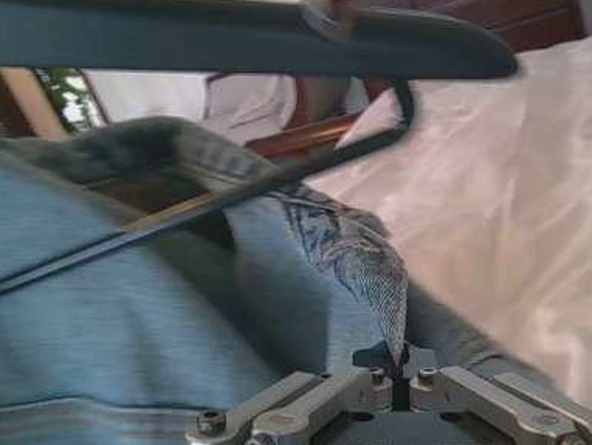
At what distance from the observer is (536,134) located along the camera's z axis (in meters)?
0.957

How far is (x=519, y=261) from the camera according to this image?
0.661 m

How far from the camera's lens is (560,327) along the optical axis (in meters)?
0.551

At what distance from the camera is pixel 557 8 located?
2694 millimetres

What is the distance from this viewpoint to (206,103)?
418.5 cm

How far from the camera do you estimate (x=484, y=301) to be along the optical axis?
2.088 feet

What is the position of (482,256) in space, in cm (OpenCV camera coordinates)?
(21.9, 4.0, 69.1)

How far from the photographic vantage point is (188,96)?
4.237 meters

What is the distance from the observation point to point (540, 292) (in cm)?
60.9

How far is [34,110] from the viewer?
515.5 cm
